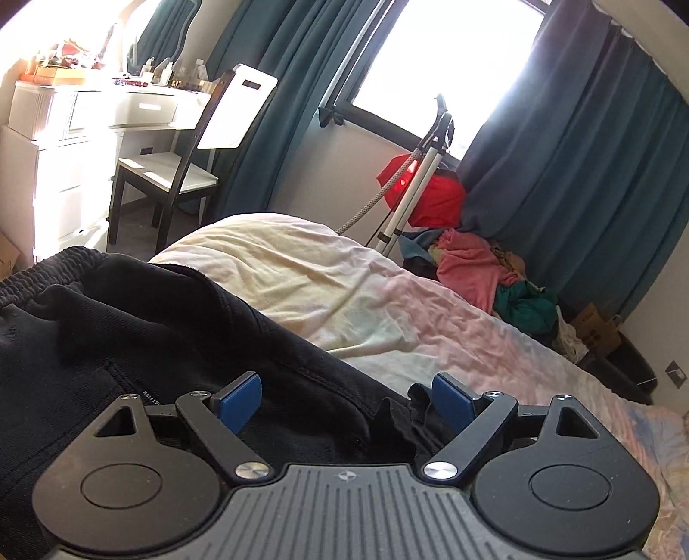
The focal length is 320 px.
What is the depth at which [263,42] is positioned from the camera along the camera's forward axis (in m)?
1.33

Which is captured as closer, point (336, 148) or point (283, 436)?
point (283, 436)

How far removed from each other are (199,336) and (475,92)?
6.033 feet

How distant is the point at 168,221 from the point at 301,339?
1.11 meters

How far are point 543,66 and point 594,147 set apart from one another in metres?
0.53

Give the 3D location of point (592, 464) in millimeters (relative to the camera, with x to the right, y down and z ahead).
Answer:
(56, 37, 52)

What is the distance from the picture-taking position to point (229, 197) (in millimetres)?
1690

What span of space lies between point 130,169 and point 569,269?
230.0cm

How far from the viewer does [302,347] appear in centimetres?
30.6

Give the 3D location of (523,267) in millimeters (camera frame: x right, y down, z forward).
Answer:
(941, -186, 1544)

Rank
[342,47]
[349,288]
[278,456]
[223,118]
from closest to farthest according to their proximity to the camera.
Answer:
[278,456] → [349,288] → [223,118] → [342,47]

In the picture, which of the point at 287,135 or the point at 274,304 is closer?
the point at 274,304

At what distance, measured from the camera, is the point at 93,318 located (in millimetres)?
187

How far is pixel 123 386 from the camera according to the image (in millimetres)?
186

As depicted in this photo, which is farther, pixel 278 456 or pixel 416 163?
pixel 416 163

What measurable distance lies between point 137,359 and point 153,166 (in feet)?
4.31

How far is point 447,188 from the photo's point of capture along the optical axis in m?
1.28

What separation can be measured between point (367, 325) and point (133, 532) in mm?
451

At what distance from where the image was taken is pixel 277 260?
487 mm

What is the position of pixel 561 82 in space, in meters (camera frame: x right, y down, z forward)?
(1.145, -1.175, 1.143)

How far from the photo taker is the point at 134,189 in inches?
55.86

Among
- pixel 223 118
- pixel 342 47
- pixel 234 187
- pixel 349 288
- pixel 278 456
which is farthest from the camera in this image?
pixel 234 187

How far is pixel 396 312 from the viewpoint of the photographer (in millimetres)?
541
